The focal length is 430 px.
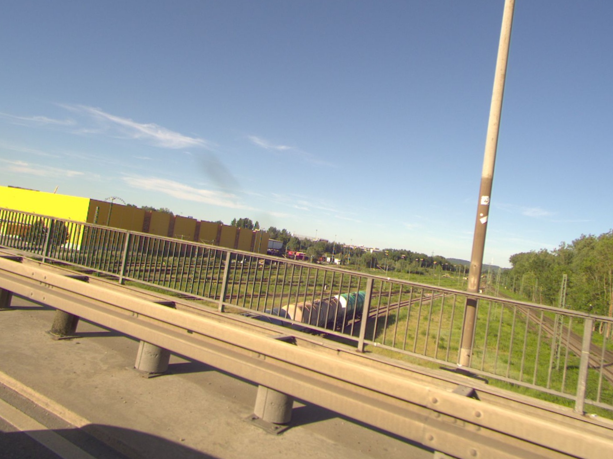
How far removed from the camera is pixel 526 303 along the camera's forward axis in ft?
15.3

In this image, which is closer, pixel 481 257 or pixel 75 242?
pixel 481 257

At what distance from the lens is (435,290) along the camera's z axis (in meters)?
5.19

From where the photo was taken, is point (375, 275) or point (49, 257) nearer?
point (375, 275)

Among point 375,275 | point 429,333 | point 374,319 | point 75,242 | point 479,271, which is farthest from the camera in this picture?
point 374,319

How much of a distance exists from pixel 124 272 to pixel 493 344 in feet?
200

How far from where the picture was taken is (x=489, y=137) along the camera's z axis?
5.39 meters

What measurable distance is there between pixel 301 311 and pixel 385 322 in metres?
30.1

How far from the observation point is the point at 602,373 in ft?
165

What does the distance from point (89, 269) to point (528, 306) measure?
7852 millimetres

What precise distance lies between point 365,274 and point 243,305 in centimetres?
5947

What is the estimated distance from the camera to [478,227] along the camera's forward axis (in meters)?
5.31

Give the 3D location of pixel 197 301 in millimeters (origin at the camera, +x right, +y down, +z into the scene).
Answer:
(-15660, 9991, 62039)

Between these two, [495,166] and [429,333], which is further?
[429,333]

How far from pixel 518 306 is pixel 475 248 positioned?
2.87ft

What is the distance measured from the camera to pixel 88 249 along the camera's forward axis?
8.71m

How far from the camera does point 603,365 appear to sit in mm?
60882

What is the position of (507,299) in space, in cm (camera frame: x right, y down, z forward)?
(225, 76, 476)

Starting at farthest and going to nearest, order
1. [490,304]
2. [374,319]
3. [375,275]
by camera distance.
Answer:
1. [374,319]
2. [375,275]
3. [490,304]

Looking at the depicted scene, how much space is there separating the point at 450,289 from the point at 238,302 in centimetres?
6364

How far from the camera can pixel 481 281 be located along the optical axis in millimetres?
5291

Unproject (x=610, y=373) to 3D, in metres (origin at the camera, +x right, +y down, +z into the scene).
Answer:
(40.29, 18.40, 55.73)

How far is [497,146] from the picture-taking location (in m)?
5.38
